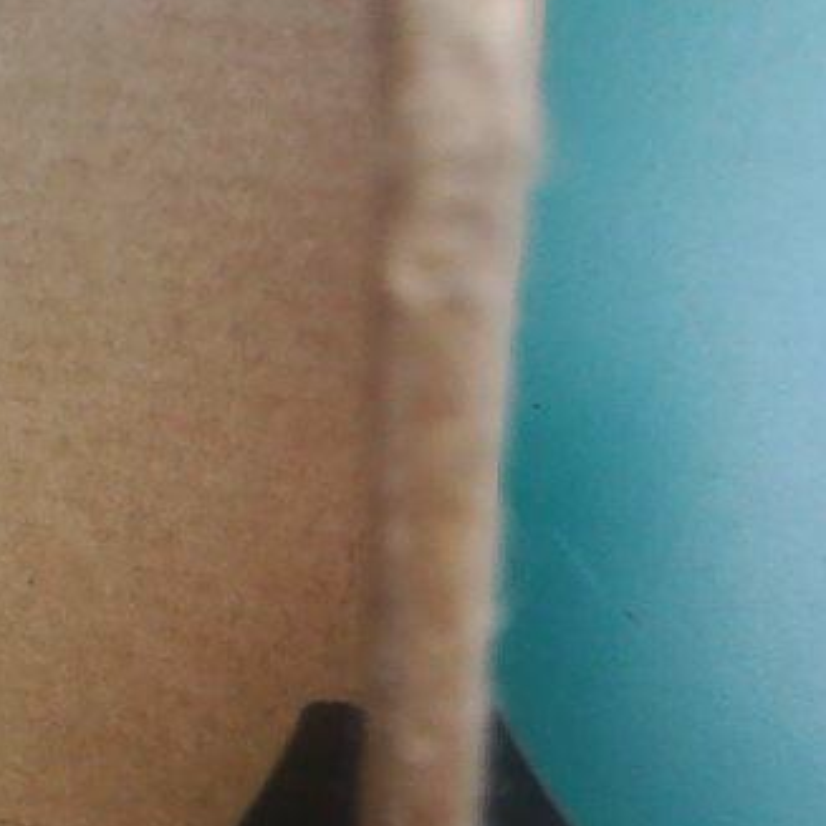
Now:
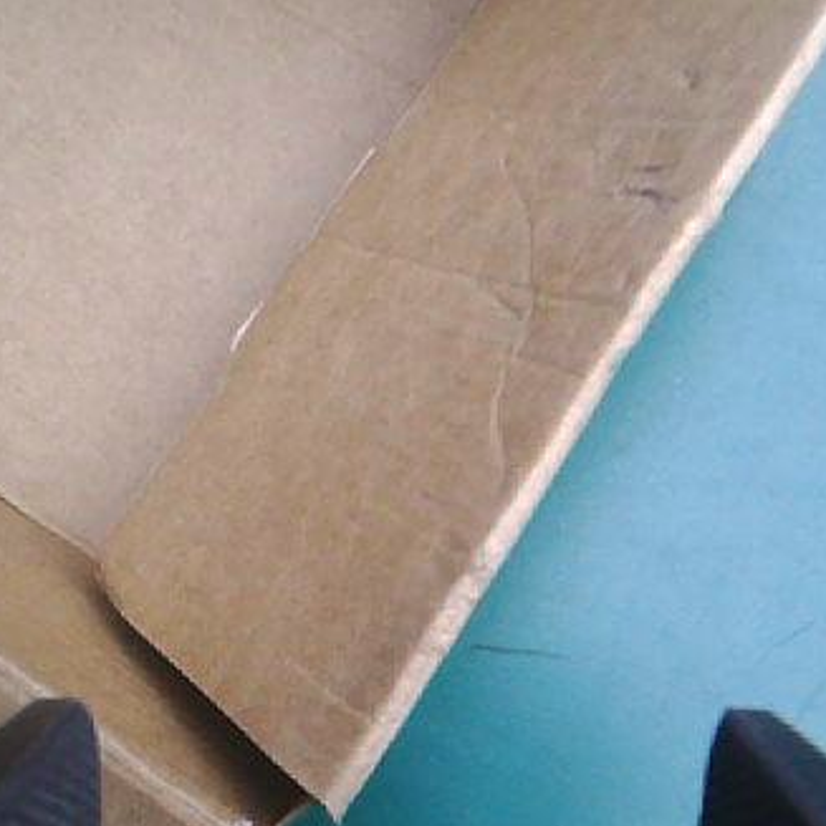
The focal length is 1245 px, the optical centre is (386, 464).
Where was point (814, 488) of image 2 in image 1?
out of view
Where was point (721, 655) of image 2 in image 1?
out of view
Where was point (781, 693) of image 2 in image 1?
out of view
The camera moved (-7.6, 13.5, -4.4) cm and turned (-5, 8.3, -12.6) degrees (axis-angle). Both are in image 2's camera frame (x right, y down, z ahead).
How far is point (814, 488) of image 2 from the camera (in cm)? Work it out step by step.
Match in image 1: out of view, so can't triangulate
Estimated depth ≈ 29.7 cm
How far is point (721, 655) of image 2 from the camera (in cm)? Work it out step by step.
Match in image 1: out of view, so can't triangulate
Estimated depth ≈ 29.2 cm
